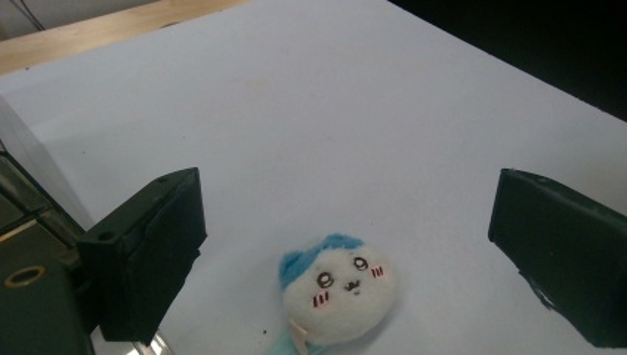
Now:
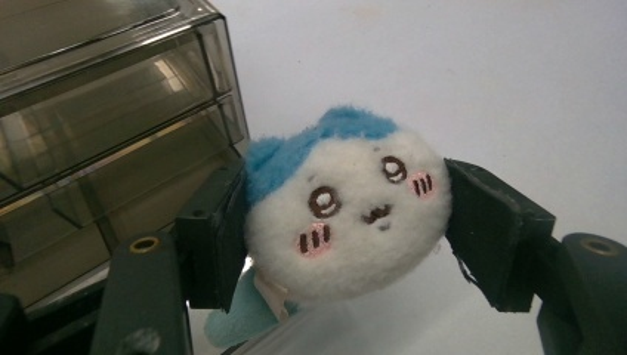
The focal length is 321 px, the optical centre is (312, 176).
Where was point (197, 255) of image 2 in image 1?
on the gripper
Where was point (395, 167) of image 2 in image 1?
moved
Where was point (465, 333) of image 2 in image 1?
out of view
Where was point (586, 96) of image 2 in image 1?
[450, 152]
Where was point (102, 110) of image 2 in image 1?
out of view
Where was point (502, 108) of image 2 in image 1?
[374, 169]
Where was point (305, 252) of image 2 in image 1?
moved
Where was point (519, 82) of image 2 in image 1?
[393, 141]
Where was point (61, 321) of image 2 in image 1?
on the gripper
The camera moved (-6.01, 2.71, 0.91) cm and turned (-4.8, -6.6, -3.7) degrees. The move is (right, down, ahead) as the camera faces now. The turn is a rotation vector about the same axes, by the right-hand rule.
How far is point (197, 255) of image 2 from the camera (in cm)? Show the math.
In image 1: it moves with the camera, so can't triangulate
Depth by eye: about 6.9 cm
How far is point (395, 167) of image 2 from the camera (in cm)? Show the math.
In image 1: it moved, so can't triangulate
Depth by eye: about 8.2 cm
